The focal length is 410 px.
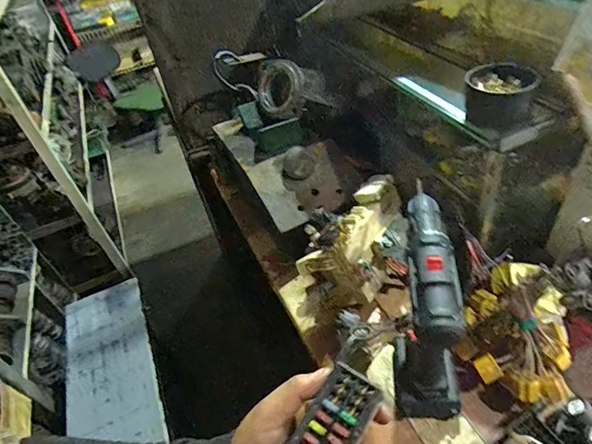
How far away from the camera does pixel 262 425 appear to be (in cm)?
28.7

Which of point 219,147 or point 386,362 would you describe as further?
point 219,147

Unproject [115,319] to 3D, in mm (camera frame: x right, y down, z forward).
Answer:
(-506, 276, 1203)

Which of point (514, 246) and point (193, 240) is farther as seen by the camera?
point (193, 240)

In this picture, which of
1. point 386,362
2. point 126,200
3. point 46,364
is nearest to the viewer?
point 386,362

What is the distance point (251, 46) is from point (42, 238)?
1.224m

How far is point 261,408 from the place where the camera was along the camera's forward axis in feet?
0.975

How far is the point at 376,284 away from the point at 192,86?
27.21 inches

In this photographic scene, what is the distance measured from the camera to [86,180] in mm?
1978

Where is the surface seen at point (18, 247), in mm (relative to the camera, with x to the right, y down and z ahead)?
(-949, 89, 1494)

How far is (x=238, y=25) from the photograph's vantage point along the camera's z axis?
0.979 metres

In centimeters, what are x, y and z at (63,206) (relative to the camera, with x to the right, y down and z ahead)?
(-88.3, -6.0, 164.8)

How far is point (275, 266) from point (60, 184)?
1226 millimetres

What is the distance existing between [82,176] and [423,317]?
1947 mm

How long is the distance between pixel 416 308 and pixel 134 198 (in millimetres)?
2464

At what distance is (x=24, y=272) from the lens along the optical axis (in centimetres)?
146.7

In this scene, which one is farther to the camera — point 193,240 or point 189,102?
point 193,240

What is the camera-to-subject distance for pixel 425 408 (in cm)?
48.2

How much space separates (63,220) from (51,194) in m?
0.108

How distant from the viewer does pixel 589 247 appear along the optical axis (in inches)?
21.67

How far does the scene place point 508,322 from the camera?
485 millimetres

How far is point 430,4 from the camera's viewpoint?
729mm

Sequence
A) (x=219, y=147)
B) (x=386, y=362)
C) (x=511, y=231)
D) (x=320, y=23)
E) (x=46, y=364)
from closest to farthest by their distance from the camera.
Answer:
(x=386, y=362), (x=511, y=231), (x=320, y=23), (x=219, y=147), (x=46, y=364)
